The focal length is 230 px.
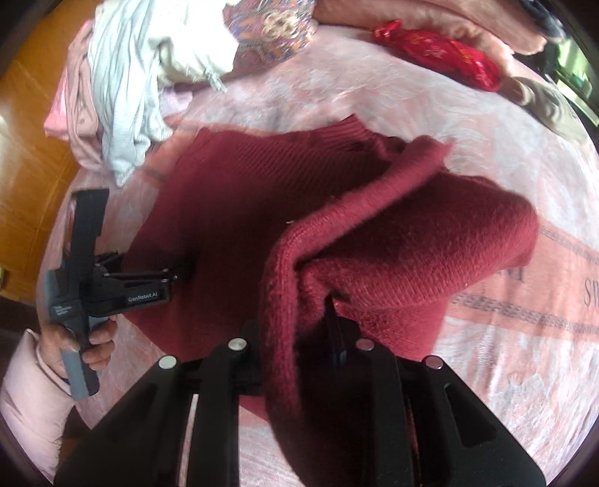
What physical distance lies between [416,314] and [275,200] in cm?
16.7

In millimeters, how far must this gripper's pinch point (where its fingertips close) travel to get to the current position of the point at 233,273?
103

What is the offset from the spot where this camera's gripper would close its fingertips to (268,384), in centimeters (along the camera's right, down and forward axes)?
(-1.3, 1.4, -5.7)

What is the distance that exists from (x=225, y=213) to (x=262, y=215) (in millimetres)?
45

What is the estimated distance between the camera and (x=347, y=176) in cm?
22.6

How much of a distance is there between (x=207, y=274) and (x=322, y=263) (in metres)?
0.150

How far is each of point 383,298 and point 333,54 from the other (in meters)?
0.502

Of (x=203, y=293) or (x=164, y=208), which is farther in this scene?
(x=164, y=208)

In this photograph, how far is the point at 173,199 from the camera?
0.256 m

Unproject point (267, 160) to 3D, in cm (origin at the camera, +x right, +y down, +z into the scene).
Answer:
(-3.8, -10.0, 25.3)

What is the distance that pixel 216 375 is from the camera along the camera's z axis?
0.062 meters

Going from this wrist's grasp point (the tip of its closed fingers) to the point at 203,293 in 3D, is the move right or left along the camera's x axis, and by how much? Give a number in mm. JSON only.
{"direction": "left", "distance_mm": 96}

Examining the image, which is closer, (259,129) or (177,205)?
(177,205)

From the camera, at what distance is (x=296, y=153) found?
250 millimetres

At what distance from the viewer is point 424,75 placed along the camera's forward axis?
290 mm

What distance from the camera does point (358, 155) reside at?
0.233m

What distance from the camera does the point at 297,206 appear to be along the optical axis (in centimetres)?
22.3

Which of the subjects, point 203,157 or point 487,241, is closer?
point 487,241

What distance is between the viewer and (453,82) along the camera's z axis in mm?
273

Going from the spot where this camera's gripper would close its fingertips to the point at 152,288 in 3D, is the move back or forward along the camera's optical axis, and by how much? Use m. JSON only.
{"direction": "forward", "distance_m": 0.038}

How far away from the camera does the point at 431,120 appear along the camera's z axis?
0.253 metres

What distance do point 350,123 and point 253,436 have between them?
376 millimetres

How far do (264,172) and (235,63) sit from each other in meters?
0.246

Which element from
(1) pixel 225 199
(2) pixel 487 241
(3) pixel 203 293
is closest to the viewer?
(2) pixel 487 241

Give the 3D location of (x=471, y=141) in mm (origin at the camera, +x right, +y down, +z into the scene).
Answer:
(235, -145, 228)

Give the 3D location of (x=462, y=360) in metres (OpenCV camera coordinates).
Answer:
(0.150, 0.106, 0.155)

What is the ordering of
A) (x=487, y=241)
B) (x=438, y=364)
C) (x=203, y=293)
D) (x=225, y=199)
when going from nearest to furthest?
(x=438, y=364)
(x=487, y=241)
(x=203, y=293)
(x=225, y=199)
